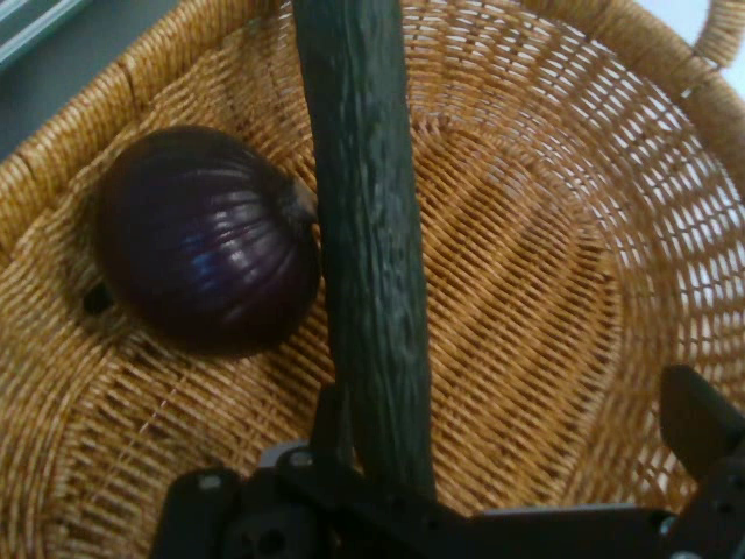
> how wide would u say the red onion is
About 8.0 cm, judging by the image.
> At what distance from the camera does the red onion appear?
It's 21.9 cm away.
